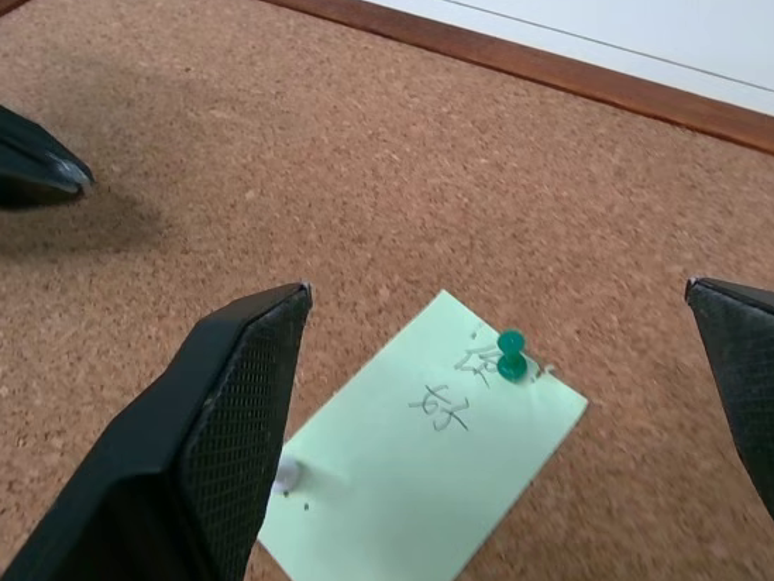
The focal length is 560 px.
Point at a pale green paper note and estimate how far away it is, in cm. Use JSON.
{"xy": [402, 492], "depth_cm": 12.9}
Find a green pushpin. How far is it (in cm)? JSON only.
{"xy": [512, 363], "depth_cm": 14.0}
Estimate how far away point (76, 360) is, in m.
0.151
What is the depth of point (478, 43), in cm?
22.8
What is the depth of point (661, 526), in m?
0.123
